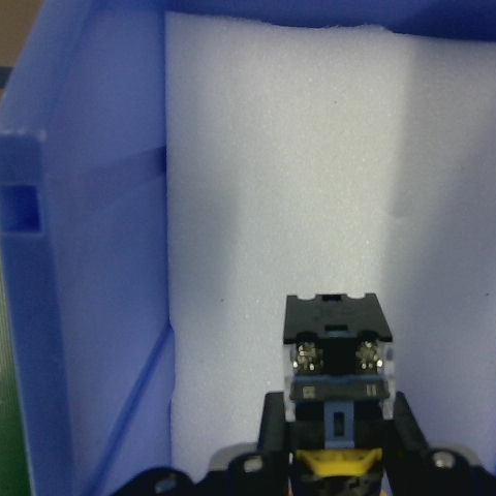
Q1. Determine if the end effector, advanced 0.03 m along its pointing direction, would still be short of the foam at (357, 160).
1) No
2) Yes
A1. 2

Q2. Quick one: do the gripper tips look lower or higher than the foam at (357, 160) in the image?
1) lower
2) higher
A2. 1

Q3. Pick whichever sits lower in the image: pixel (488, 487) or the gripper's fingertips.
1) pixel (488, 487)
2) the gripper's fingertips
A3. 1

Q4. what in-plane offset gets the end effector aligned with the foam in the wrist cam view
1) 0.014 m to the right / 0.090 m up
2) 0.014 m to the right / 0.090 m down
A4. 1

